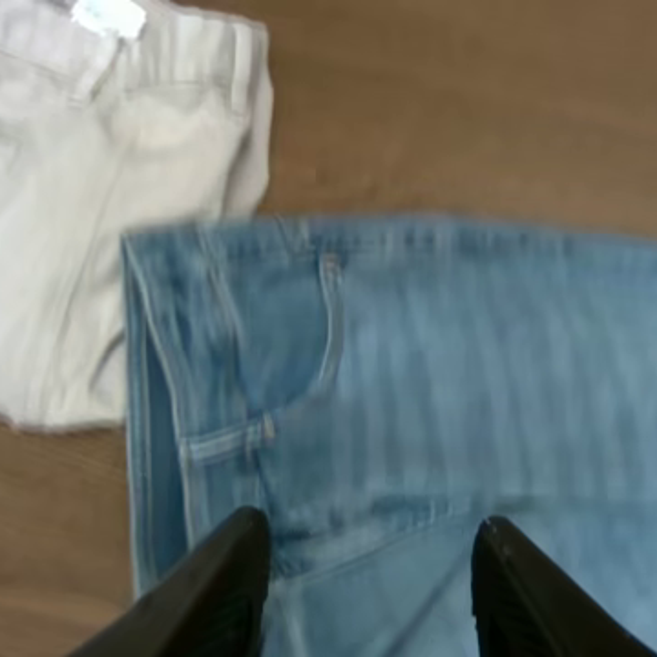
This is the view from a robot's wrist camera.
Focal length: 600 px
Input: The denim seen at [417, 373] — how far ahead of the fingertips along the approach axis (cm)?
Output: 23.8 centimeters
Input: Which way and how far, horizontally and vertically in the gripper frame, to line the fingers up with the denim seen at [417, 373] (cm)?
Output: right 2.5 centimeters, down 10.8 centimeters
